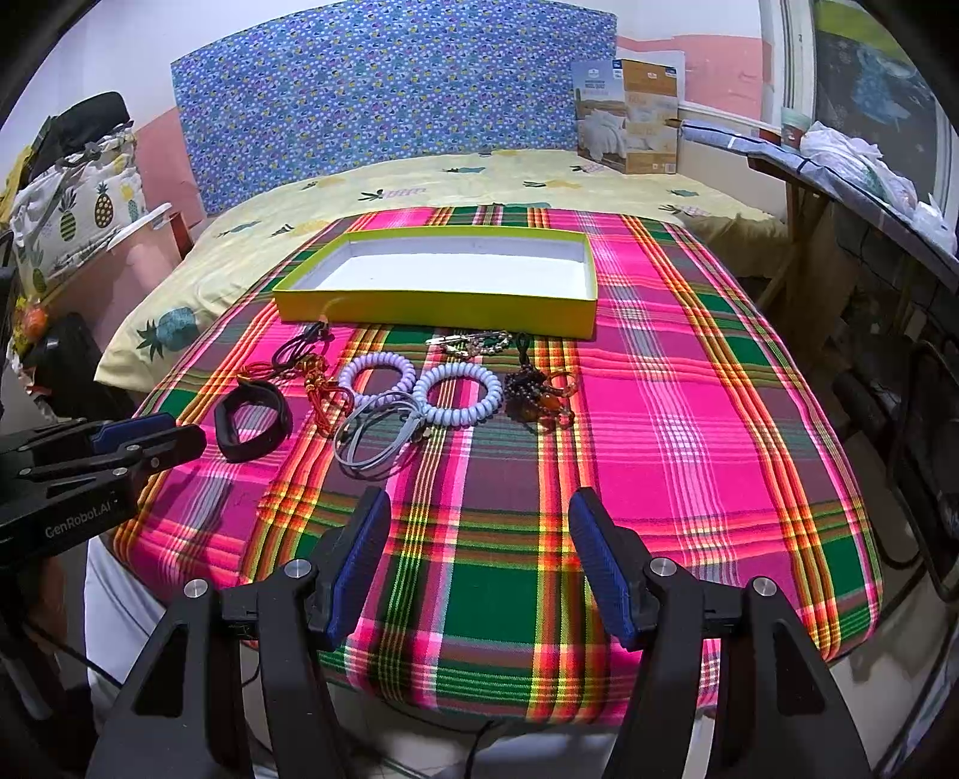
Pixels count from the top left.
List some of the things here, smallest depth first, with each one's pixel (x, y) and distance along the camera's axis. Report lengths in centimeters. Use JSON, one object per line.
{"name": "black wristband", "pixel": [265, 393], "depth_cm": 22.4}
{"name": "purple spiral hair tie", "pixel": [347, 376], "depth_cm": 23.5}
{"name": "black cord", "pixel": [286, 357], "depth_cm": 26.8}
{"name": "yellow-green shallow box", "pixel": [541, 281], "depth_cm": 32.6}

